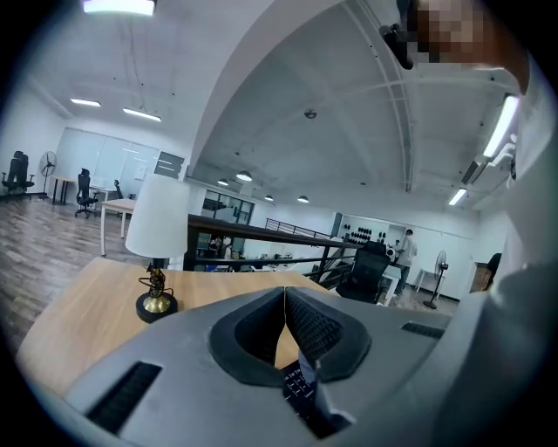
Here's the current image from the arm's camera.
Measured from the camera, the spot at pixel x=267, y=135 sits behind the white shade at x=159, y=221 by 3.1 meters.
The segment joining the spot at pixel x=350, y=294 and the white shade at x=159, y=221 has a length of 1.8 meters.
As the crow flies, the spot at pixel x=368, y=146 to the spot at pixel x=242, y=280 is 3.7 meters.
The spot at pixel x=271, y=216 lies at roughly 7.2 meters from the camera.
